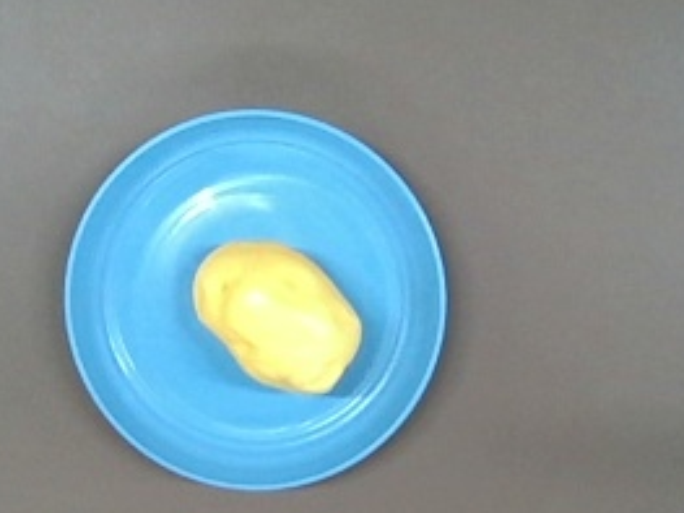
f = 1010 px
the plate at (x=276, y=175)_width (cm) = 19.8
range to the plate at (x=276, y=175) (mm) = 527
